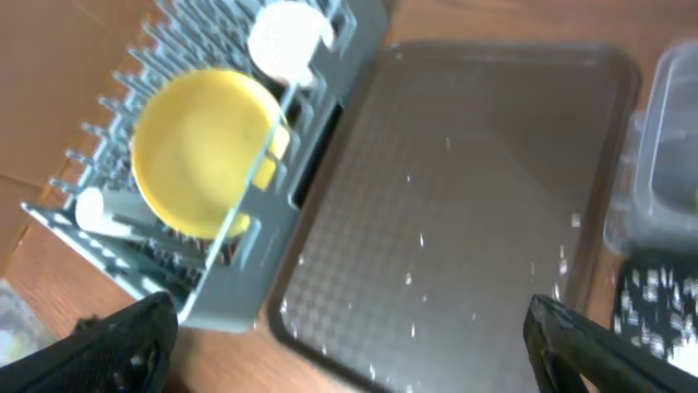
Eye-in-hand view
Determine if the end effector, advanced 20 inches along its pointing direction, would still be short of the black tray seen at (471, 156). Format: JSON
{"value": false}

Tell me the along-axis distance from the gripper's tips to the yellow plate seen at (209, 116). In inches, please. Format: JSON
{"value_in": 12.5}

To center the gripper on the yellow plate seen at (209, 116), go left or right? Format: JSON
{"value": "left"}

